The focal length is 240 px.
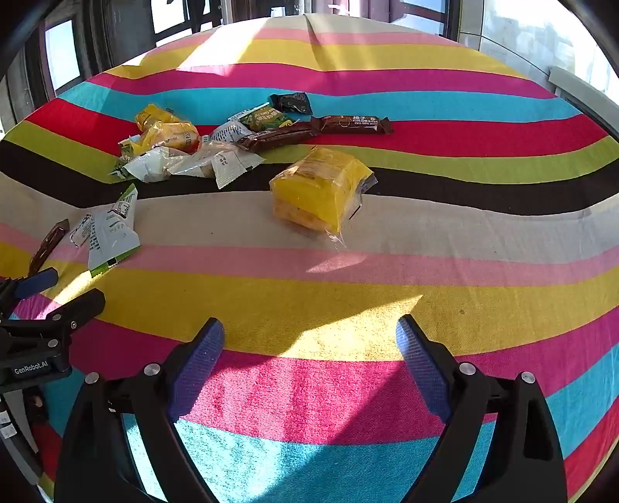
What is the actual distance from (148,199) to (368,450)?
0.27 metres

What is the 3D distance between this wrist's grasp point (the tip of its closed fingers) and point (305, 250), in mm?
48

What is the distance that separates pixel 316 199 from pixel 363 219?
0.05m

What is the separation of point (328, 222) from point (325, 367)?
0.08 m

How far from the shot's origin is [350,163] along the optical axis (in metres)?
0.15

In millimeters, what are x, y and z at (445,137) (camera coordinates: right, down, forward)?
(171, -151, 239)

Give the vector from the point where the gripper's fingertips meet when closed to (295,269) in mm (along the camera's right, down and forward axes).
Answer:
(-10, -29, 14)

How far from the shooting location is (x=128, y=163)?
184 mm

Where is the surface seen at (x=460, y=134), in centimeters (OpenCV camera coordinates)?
(19.4, -16.0, 23.4)

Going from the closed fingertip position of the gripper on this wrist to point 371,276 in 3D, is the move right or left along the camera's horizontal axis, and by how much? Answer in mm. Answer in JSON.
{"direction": "right", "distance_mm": 35}

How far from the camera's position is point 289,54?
256 millimetres

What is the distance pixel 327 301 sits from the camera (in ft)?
0.43

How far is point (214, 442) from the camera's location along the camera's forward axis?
0.271 ft

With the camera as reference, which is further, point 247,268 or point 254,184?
point 254,184

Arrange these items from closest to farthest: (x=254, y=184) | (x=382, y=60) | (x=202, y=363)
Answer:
(x=202, y=363) → (x=254, y=184) → (x=382, y=60)

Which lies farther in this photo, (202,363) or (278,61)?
(278,61)

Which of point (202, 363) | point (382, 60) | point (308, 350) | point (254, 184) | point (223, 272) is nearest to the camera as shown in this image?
point (202, 363)

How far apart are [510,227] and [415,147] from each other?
0.466 feet

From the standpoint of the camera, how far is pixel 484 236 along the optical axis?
0.16 meters

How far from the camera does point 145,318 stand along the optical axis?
121 mm

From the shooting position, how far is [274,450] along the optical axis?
8.2 cm

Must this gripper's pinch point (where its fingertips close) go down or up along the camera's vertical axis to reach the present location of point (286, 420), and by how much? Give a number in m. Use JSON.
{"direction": "down", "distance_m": 0.039}

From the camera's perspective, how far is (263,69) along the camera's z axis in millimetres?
264

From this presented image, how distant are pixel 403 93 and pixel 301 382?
36.6cm

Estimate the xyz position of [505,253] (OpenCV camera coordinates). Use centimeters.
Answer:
(16.0, -0.3, 14.8)

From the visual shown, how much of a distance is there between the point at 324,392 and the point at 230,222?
132 mm

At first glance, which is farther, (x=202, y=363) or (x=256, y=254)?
(x=256, y=254)
